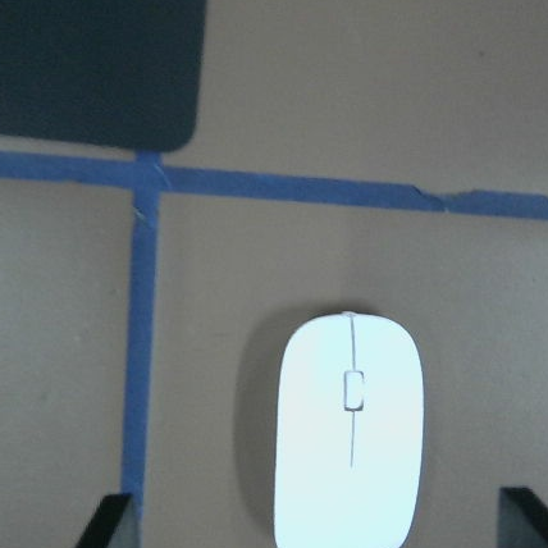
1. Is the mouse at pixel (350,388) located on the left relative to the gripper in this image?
no
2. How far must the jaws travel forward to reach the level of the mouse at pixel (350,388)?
6.8 centimetres
